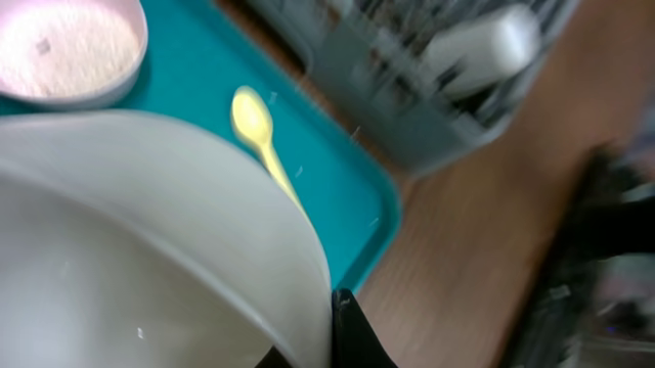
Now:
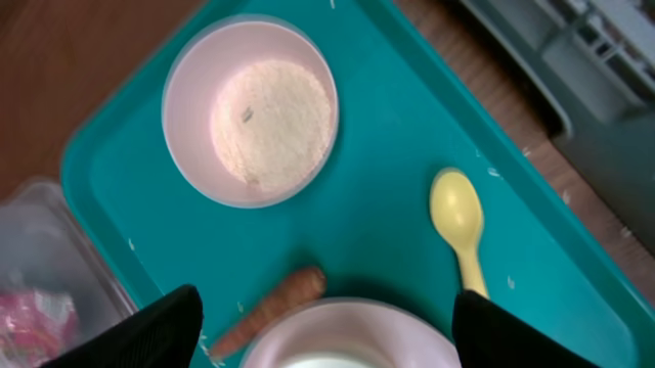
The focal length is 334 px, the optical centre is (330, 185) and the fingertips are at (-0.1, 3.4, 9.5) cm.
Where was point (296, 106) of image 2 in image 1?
[102, 40]
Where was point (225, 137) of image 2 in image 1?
[15, 65]
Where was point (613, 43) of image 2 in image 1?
out of view
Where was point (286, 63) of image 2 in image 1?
[88, 5]
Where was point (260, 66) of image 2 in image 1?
[59, 7]
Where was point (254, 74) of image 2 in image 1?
[51, 12]
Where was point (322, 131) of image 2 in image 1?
[132, 56]
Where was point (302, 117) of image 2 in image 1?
[109, 49]
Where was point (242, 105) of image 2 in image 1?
[37, 38]
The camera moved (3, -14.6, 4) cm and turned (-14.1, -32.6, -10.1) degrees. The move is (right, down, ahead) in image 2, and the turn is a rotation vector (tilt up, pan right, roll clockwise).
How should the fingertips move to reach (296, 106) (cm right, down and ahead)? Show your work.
Same point in image 1: (102, 40)
Lens distortion: small
With the camera's turn undone = (102, 40) rotated by (14.1, 32.6, 10.1) degrees = (339, -57)
Shift in y = -57 - 106 = -163 px
Pixels from centre = -57 - 185 = -242 px
Depth = (focal length × move down - pixels from centre × move ahead) / shift = (334 × (-14.6) - (-242) × 4) / (-163) = (-4876.4 - (-968)) / (-163) = -3908.4 / (-163) = 24.0 cm
Right of the camera = (x - centre x) × depth / focal length = (296 - 330) × 24.0 / 334 = -2.4 cm
Down from the camera = (y - centre y) × depth / focal length = (106 - 185) × 24.0 / 334 = -5.7 cm
Offset = (right, down, depth) - fingertips = (-2.4, -5.7, 24.0) - (-0.1, 3.4, 9.5) = (-2.3, -9.1, 14.5) cm
If I closed now, would that point be between the fingertips? no
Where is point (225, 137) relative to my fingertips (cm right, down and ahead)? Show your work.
Same point in image 1: (15, 65)
Lens distortion: small
With the camera's turn undone = (15, 65) rotated by (14.1, 32.6, 10.1) degrees = (275, -23)
Shift in y = -23 - 137 = -160 px
Pixels from centre = -23 - 185 = -208 px
Depth = (focal length × move down - pixels from centre × move ahead) / shift = (334 × (-14.6) - (-208) × 4) / (-160) = (-4876.4 - (-832)) / (-160) = -4044.4 / (-160) = 25.3 cm
Right of the camera = (x - centre x) × depth / focal length = (225 - 330) × 25.3 / 334 = -8.0 cm
Down from the camera = (y - centre y) × depth / focal length = (137 - 185) × 25.3 / 334 = -3.6 cm
Offset = (right, down, depth) - fingertips = (-8.0, -3.6, 25.3) - (-0.1, 3.4, 9.5) = (-7.9, -7.0, 15.8) cm
If I closed now, would that point be between the fingertips? no
